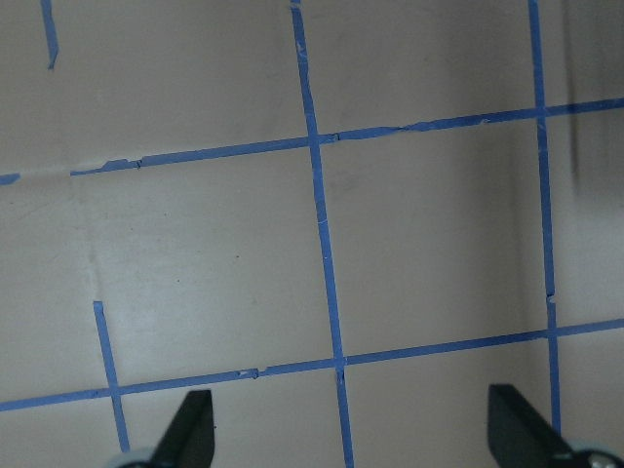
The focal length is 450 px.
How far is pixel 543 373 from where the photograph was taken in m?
0.507

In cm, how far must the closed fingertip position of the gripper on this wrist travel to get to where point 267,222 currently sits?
32.8

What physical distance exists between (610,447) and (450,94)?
445mm

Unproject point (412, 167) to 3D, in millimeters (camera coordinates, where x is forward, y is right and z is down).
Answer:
(473, 103, -70)

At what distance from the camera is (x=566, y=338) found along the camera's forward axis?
50.3 centimetres

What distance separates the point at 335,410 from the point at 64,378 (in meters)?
0.297

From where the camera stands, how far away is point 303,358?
496mm

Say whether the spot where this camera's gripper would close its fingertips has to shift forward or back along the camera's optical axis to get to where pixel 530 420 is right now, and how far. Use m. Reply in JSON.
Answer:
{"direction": "back", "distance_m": 0.040}

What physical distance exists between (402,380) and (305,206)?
0.726 feet

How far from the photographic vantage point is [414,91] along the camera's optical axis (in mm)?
462

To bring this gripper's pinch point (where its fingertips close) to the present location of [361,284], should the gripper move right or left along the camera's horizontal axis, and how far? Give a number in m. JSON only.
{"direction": "right", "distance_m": 0.039}

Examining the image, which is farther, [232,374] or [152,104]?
[232,374]

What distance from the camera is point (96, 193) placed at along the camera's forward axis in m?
0.465

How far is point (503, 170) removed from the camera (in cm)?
47.6

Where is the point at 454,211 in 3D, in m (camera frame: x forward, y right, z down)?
(0.480, 0.149, -0.024)

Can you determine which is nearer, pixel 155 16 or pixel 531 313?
pixel 155 16

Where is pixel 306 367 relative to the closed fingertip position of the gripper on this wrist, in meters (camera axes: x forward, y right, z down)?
(0.337, -0.020, 0.088)

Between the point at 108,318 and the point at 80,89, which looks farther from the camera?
the point at 108,318

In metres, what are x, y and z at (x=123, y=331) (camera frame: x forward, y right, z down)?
(0.485, -0.204, 0.104)

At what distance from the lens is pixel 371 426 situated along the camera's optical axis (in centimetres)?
50.9

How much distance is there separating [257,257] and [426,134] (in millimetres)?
218

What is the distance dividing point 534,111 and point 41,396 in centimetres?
60.7

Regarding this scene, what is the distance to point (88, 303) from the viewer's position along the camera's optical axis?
0.480 metres

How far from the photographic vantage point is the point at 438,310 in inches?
19.43

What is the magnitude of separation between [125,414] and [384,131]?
0.415 meters
